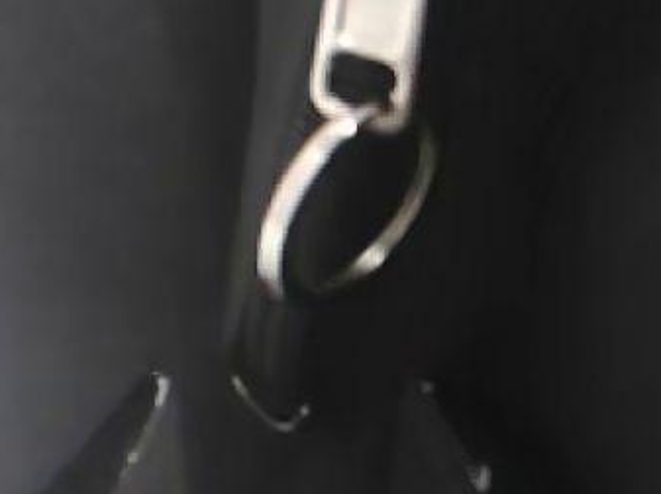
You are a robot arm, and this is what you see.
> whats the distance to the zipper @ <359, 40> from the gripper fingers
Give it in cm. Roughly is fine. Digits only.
5
